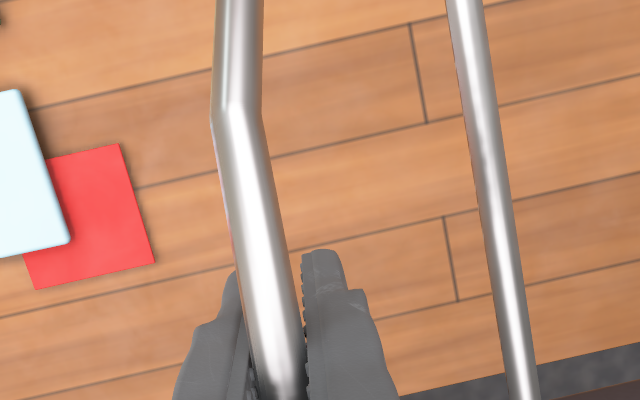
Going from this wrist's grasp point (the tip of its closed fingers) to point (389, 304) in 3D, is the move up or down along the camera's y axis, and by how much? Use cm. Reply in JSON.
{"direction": "down", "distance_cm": 5.1}

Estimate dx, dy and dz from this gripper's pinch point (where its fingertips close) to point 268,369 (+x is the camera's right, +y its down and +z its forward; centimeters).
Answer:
(-0.1, 0.5, -6.5)

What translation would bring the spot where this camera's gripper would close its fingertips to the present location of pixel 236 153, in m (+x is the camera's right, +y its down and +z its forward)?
(-0.009, -0.039, -0.058)

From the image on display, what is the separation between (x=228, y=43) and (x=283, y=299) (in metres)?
0.059

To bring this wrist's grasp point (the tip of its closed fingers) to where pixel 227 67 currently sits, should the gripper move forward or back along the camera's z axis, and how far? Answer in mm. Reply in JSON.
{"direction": "back", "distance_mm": 53}

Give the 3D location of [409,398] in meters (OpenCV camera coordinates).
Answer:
(0.207, 0.459, 1.350)

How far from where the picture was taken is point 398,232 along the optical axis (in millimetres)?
432

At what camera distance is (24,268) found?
1.390 ft

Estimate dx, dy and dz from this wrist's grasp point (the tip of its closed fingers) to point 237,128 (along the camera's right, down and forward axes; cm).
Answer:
(-0.9, -4.5, -5.7)

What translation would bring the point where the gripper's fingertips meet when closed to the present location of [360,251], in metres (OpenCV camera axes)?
(0.039, 0.009, 0.251)

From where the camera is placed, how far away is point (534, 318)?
0.455 m

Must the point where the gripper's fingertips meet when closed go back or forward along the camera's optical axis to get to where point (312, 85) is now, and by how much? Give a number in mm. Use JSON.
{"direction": "forward", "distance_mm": 220}

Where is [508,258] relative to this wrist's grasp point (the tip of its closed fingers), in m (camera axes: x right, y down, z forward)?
(0.076, -0.009, 0.022)

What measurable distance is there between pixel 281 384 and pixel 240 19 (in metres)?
0.081

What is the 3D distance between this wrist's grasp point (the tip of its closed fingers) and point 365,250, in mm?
255

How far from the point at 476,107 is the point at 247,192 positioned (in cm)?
10.0

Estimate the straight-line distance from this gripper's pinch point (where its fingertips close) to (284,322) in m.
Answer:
0.064

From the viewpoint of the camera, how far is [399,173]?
42.2 centimetres

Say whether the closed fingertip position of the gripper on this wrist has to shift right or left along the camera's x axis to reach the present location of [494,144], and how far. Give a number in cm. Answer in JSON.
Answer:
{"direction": "right", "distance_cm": 6.8}

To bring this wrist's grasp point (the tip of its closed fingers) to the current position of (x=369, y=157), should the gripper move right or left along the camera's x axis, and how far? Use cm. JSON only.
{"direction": "right", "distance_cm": 4.5}
